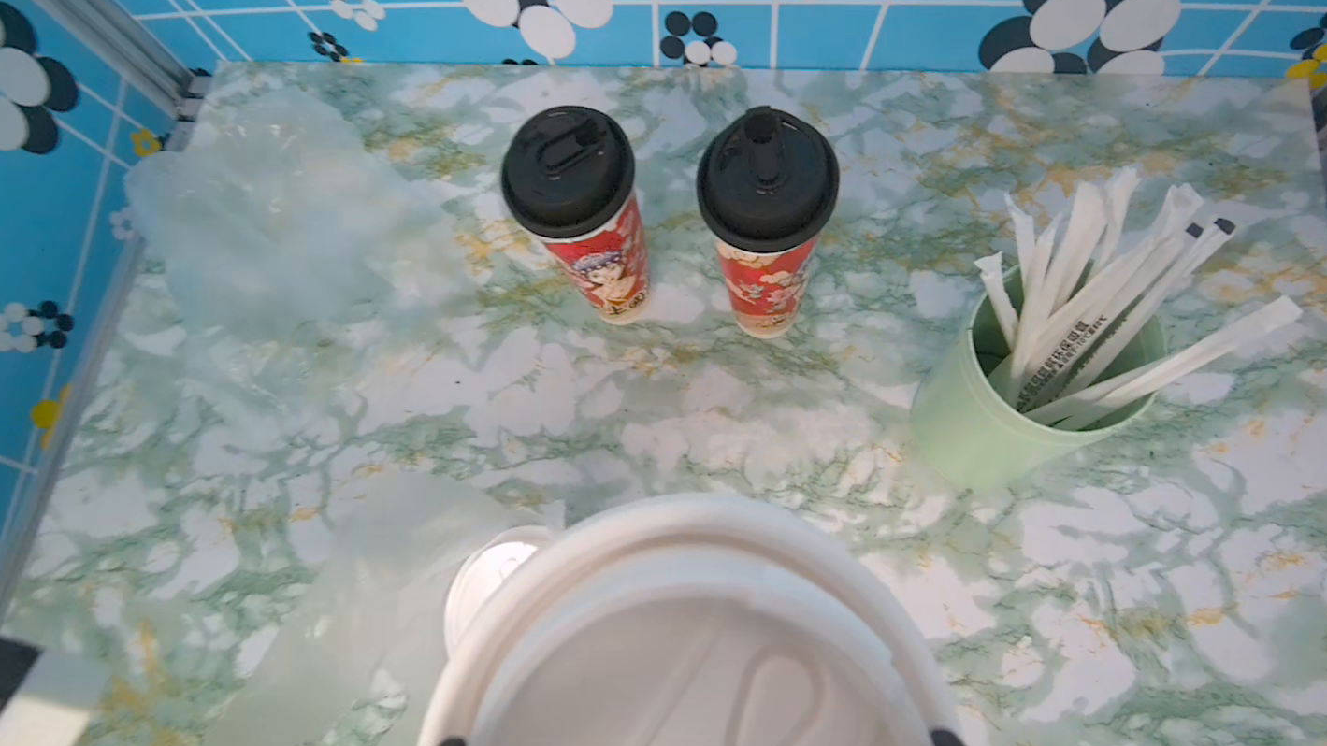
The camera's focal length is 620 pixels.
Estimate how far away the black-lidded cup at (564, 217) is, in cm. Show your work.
Real span ≈ 7.8 cm
Edge pixels: (520, 224), (638, 208)
Apparent span = √((638 - 520)² + (224 - 208)²) = 119 px
Depth = focal length × real span / apparent span = 620 × 7.8 / 119 = 40.6 cm
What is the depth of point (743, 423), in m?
0.522
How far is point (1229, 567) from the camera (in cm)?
45.5
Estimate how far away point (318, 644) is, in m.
0.504
